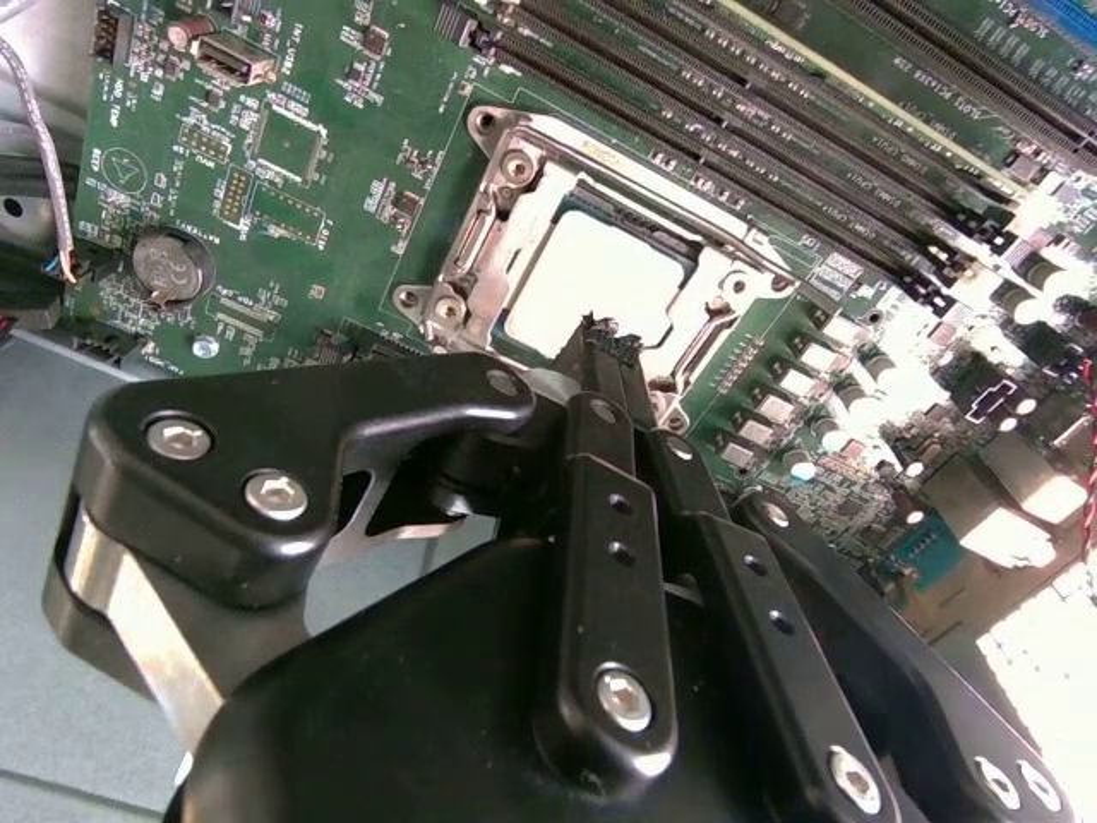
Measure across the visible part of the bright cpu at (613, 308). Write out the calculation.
True span: about 4.3 cm
Edges: (532, 266), (663, 334)
Apparent span = sqrt((663 - 532)^2 + (334 - 266)^2) = 148 px
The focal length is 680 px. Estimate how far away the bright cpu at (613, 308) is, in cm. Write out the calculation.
Depth = focal length * true span / apparent span = 680 * 4.3 / 148 = 19.8 cm
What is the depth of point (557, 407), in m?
0.123
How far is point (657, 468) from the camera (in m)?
0.118
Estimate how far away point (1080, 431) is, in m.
0.202
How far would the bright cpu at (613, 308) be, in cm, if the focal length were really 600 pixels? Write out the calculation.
Depth = focal length * true span / apparent span = 600 * 4.3 / 148 = 17.4 cm
